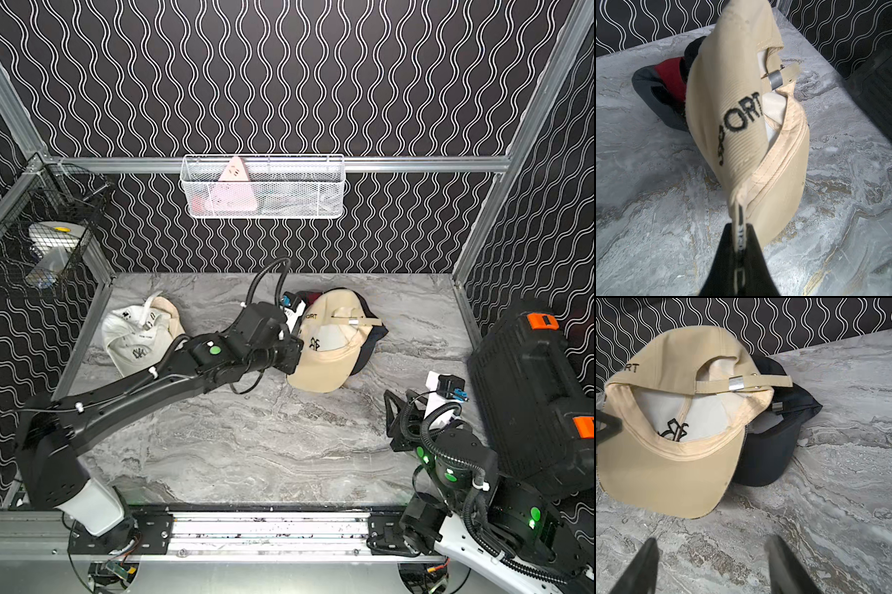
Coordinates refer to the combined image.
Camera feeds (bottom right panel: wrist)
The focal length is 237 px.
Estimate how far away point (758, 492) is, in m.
0.414
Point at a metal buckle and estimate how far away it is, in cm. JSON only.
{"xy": [737, 383], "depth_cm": 36.9}
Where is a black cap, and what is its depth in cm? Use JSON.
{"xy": [772, 442], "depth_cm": 40.8}
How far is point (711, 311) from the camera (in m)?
0.677
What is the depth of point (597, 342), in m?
0.811
